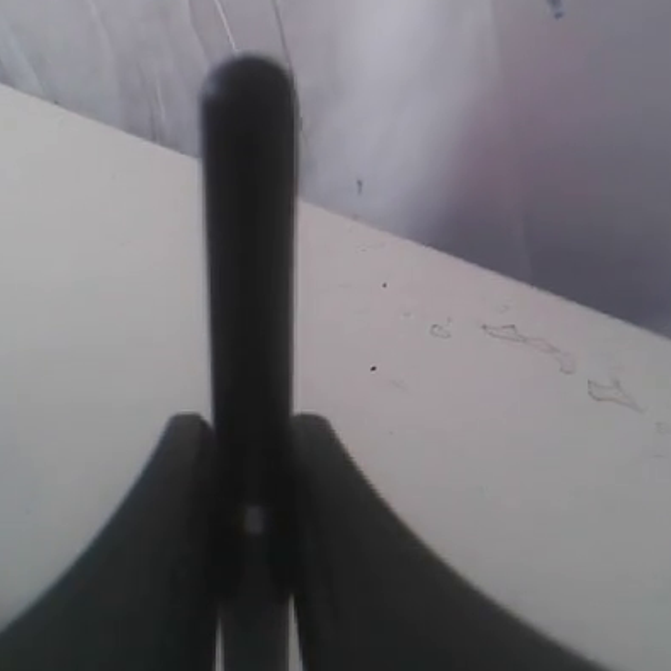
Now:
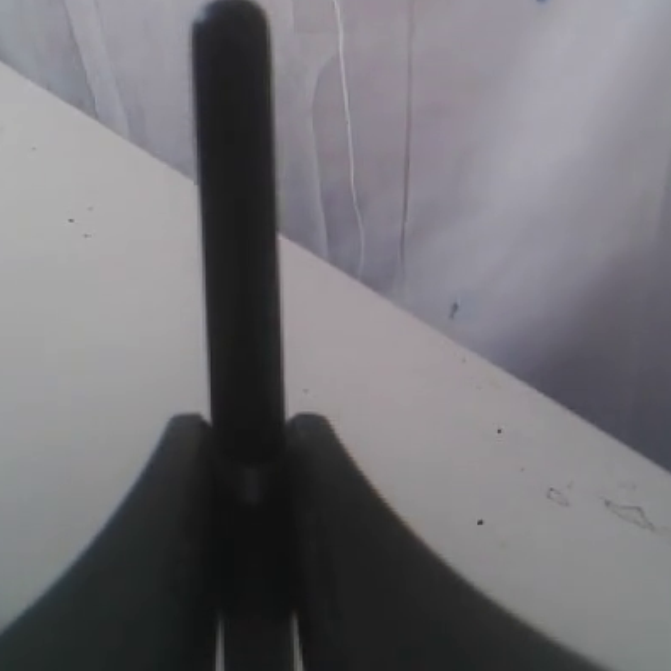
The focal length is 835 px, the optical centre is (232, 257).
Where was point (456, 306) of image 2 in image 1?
[360, 182]
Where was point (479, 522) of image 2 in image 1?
[373, 368]
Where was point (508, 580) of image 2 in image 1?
[402, 413]
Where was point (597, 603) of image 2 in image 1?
[481, 417]
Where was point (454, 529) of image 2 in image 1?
[352, 380]
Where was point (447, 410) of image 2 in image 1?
[339, 277]
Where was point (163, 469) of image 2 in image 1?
on the gripper
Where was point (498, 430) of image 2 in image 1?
[385, 285]
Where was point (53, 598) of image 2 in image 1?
on the gripper
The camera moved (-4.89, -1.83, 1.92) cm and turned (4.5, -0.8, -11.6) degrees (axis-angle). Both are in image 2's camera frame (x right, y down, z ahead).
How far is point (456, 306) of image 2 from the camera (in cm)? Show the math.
Same point in image 1: (360, 182)
Lens distortion: small
With the camera's turn undone = (360, 182) rotated by (-4.5, 0.8, 11.6) degrees = (377, 276)
Disparity in x = 377 - 456 = -79 px
Pixels from centre = 377 - 232 = 145 px
Depth = (focal length * move right - pixels from centre * move ahead) / disparity = (835 * (-4.89) - 145 * 1.92) / (-79) = (-4083.15 - 278.4) / (-79) = -4361.55 / (-79) = 55.2 cm
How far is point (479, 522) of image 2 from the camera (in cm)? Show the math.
Same point in image 1: (373, 368)
Lens distortion: small
With the camera's turn undone = (373, 368) rotated by (-4.5, 0.8, 11.6) degrees = (355, 463)
Disparity in x = 355 - 479 = -124 px
Pixels from centre = 355 - 232 = 123 px
Depth = (focal length * move right - pixels from centre * move ahead) / disparity = (835 * (-4.89) - 123 * 1.92) / (-124) = (-4083.15 - 236.16) / (-124) = -4319.31 / (-124) = 34.8 cm
